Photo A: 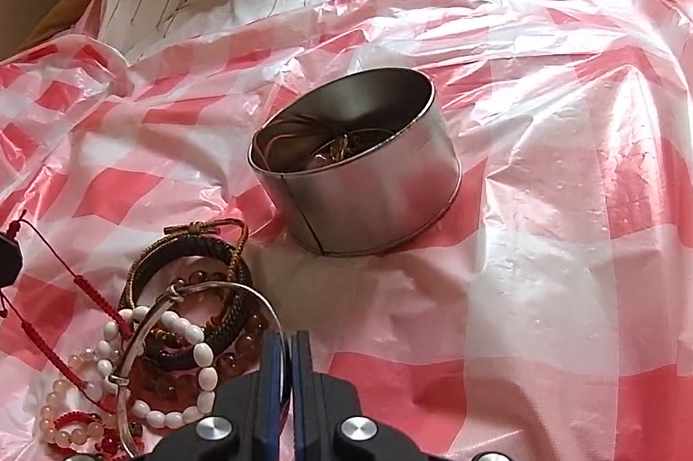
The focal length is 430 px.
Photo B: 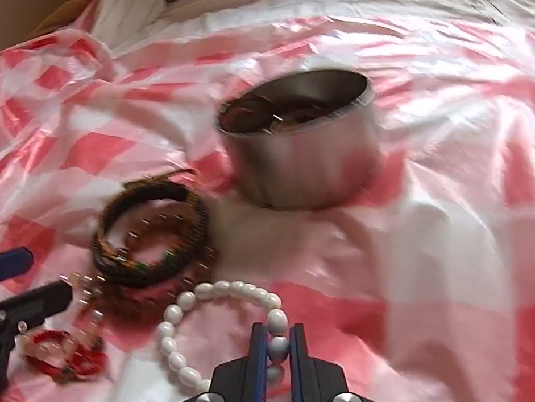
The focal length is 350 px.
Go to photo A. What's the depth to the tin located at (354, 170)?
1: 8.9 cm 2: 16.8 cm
2
